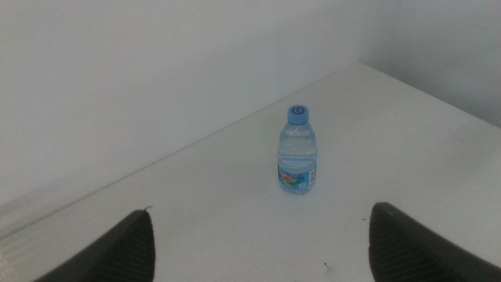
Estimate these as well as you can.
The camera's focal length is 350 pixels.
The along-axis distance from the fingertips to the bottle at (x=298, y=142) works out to 38.1 centimeters.
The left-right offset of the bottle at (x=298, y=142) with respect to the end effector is 6.7 centimeters right.
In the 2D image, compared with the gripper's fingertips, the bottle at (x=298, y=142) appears higher.
